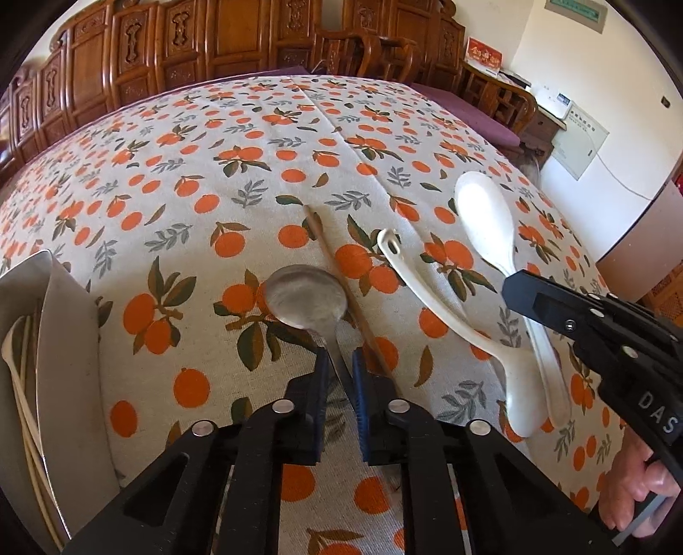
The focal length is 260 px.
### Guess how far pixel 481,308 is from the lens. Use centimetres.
16.4 cm

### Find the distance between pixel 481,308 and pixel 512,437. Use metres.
0.091 m

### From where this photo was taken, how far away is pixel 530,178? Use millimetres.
1191 mm

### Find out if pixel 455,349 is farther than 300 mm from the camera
no

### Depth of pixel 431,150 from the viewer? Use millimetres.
279 mm

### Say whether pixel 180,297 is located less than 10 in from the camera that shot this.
yes

